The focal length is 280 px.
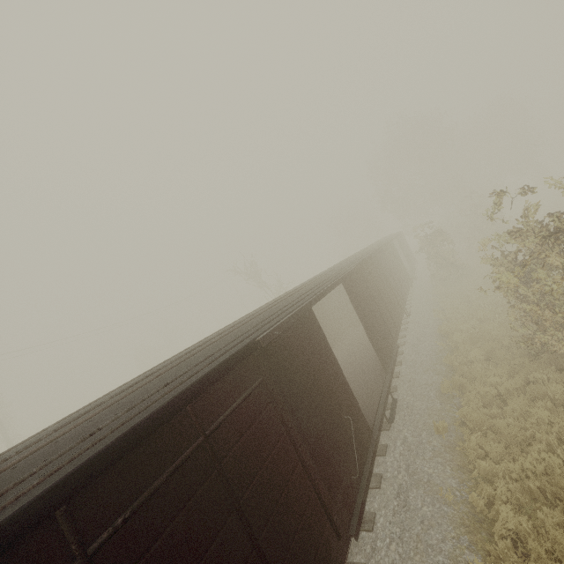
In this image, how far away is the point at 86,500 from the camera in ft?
7.51

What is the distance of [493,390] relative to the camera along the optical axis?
328 inches

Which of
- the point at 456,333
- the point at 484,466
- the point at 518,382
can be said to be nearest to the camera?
the point at 484,466

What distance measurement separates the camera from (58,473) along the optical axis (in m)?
2.29

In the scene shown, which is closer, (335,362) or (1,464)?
(1,464)

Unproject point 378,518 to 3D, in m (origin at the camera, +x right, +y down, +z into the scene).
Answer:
(2.06, 5.05, 6.02)

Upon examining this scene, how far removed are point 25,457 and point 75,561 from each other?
4.03ft

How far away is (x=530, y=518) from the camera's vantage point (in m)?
5.39

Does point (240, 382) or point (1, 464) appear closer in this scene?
point (1, 464)

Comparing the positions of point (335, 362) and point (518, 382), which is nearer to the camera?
point (335, 362)

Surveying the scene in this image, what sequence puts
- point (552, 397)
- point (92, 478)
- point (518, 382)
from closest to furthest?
1. point (92, 478)
2. point (552, 397)
3. point (518, 382)

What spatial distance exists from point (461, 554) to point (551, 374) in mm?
6124

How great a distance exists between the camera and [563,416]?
6.85 metres

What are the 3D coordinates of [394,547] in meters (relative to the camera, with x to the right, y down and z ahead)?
(2.15, 5.09, 5.40)

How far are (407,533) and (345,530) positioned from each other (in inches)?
78.6

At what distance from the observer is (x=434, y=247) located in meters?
22.4

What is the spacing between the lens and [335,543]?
4.34m

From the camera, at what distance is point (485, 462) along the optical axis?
6.42 metres

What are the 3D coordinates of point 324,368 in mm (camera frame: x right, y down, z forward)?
(921, 1871, 6078)

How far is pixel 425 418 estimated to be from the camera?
8531 millimetres

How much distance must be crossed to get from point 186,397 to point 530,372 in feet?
34.4

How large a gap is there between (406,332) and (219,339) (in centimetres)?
1298
